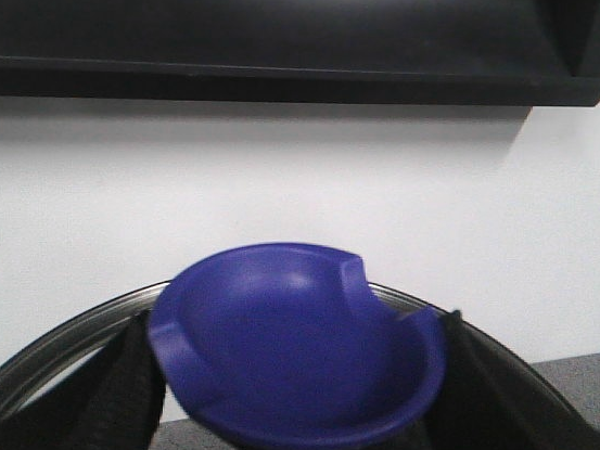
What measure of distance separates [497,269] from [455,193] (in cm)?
10.2

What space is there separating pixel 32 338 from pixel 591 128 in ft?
1.711

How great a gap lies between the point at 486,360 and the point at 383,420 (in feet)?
0.067

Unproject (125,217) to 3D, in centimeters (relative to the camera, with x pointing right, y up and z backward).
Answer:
(-13.2, 0.6, -40.5)

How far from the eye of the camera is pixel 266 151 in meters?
0.420

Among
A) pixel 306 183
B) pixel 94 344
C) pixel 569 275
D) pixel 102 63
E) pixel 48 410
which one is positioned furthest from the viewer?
pixel 569 275

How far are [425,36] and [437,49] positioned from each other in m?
0.012

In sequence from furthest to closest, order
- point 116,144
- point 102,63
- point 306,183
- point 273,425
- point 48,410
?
1. point 306,183
2. point 116,144
3. point 102,63
4. point 273,425
5. point 48,410

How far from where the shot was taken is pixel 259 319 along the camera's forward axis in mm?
124

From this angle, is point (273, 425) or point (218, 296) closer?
point (273, 425)

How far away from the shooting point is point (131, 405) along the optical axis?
0.093 meters

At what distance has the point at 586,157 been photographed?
20.33 inches

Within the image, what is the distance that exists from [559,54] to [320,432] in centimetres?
39.9

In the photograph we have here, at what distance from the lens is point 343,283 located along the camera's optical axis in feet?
0.431

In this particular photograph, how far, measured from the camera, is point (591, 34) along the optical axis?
37.9cm

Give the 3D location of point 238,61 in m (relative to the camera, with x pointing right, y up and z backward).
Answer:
(-0.039, 0.102, -0.329)

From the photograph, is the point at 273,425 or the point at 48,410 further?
the point at 273,425

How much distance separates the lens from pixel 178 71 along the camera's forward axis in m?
0.311

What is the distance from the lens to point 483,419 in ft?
0.288

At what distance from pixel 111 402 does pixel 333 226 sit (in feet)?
1.264

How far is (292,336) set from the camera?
12.2 cm

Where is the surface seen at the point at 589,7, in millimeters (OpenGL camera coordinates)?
(205, 154, -375)

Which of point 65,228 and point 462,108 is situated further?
point 462,108
